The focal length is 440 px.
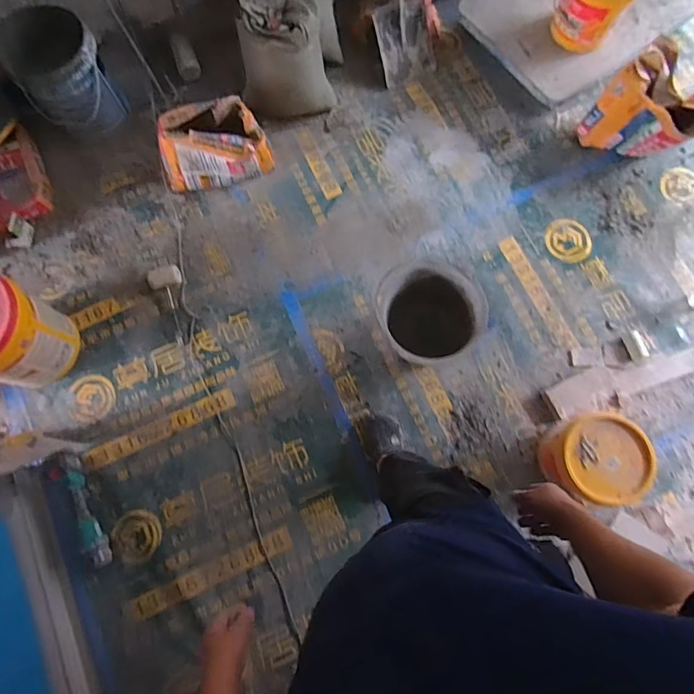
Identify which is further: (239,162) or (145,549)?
(239,162)

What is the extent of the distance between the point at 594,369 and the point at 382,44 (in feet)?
4.734

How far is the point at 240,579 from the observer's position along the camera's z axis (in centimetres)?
136.7

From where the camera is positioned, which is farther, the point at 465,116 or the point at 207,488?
the point at 465,116

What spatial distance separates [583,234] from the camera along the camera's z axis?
1.619m

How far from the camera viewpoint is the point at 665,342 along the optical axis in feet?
4.980

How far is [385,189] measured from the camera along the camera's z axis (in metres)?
1.678

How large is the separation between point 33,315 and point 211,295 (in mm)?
535

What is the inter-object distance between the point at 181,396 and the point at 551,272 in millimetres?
1372

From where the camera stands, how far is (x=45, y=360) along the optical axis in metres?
1.431

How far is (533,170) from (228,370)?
1353 millimetres

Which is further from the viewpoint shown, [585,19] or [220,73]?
[220,73]

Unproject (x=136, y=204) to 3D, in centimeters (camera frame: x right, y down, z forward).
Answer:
(-81.5, -55.2, 171.8)

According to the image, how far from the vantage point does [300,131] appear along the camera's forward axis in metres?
1.736

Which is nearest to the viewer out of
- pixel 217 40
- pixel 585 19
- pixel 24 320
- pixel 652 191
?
pixel 24 320

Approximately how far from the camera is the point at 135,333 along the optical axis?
1582 mm

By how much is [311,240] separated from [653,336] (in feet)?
4.076

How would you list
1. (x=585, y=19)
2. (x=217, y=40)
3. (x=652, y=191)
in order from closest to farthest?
(x=585, y=19), (x=652, y=191), (x=217, y=40)

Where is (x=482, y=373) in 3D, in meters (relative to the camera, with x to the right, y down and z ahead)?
(0.458, 0.090, 1.508)

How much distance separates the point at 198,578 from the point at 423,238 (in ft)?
4.460

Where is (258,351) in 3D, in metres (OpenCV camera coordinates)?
(-0.310, 0.015, 1.547)

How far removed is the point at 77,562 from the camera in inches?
54.38

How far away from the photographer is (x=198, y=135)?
1.438 meters
